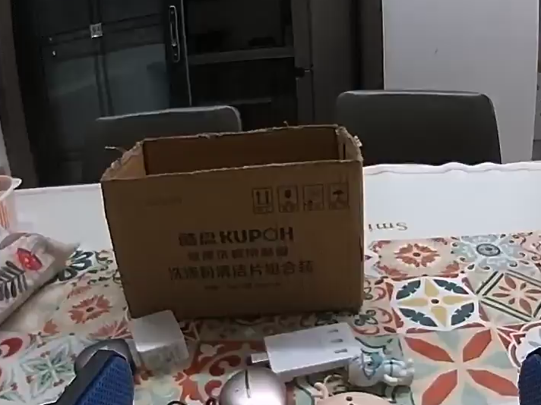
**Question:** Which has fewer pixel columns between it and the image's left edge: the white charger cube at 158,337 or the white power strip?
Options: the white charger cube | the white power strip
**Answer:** the white charger cube

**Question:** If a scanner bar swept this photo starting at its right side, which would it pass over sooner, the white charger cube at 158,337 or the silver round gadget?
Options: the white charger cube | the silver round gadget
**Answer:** the silver round gadget

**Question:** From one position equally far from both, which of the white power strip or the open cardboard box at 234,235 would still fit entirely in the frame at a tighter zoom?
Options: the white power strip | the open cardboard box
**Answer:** the white power strip

